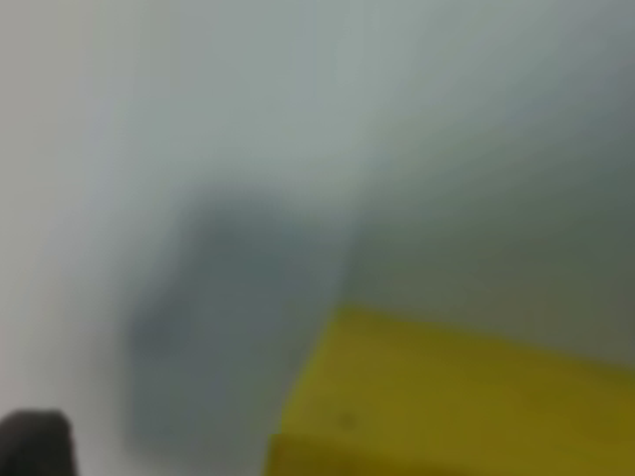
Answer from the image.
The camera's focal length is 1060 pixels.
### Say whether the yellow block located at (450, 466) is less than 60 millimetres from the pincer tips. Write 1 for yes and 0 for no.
1

